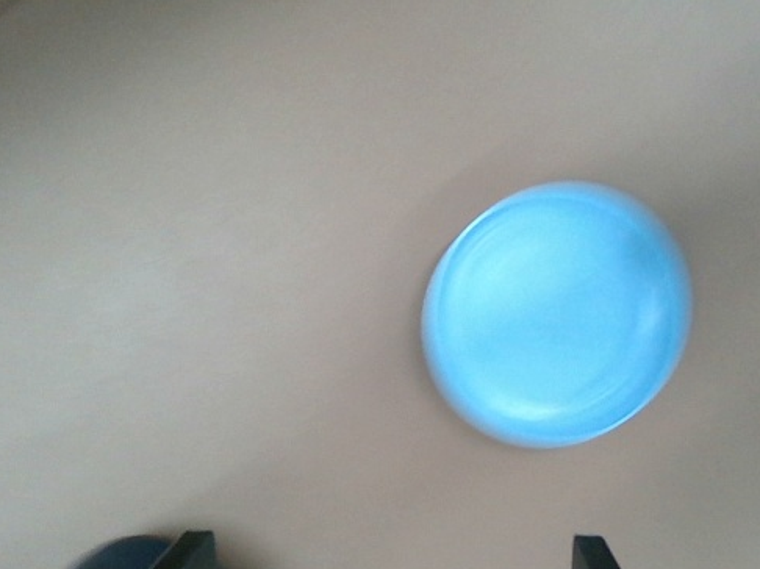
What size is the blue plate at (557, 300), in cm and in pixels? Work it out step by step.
Real size ≈ 21.1 cm
Opposite edges: (445, 398), (667, 232)
Size in pixels = √((667 − 445)² + (398 − 232)²) = 277 px
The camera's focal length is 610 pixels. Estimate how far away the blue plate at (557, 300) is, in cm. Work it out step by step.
Depth = focal length × real size / size in pixels = 610 × 21.1 / 277 = 46.5 cm
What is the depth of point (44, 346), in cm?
47.5
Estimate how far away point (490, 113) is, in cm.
45.7
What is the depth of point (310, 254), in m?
0.47
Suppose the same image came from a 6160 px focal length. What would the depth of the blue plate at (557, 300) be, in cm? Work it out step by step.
Depth = focal length × real size / size in pixels = 6160 × 21.1 / 277 = 469.2 cm
